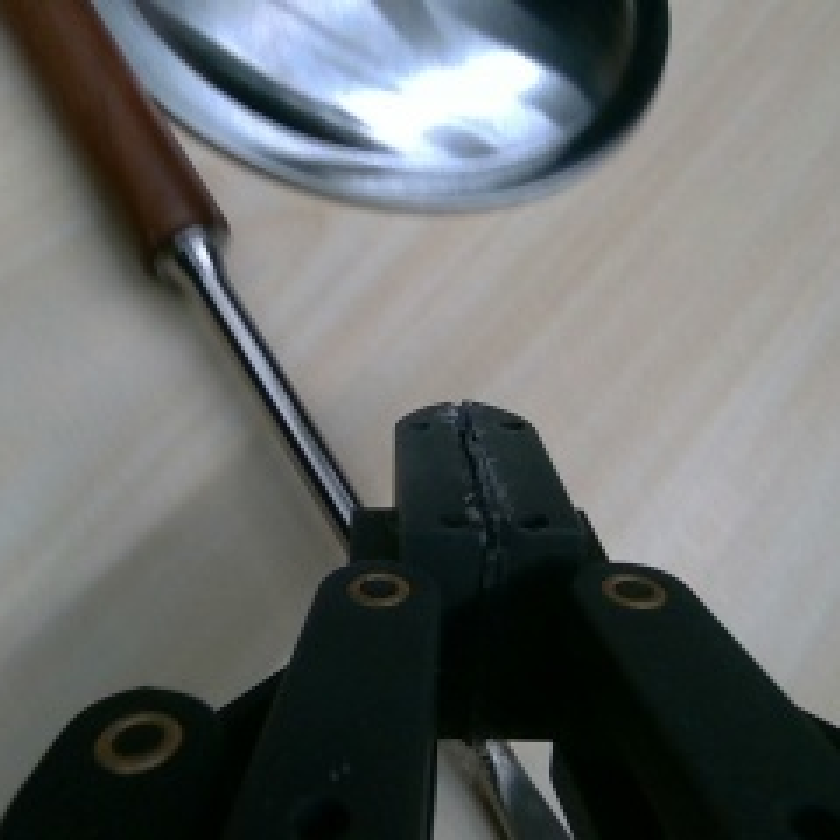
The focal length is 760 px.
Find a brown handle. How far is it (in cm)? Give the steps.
Pixel: (141, 162)
Endpoints: (79, 133), (145, 93)
Size in the image = √((145 - 79)² + (133 - 93)²) = 77 px
Actual size ≈ 1.5 cm
Distance from the camera = focal length × actual size / size in the image = 760 × 1.5 / 77 = 14.8 cm
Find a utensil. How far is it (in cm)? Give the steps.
Pixel: (414, 103)
Endpoints: (166, 105), (645, 105)
Size in the image = 645 - 166 = 479 px
Actual size ≈ 11.3 cm
Distance from the camera = focal length × actual size / size in the image = 760 × 11.3 / 479 = 17.9 cm
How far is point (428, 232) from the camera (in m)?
0.162
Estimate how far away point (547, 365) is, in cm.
15.8
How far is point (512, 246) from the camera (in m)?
0.166
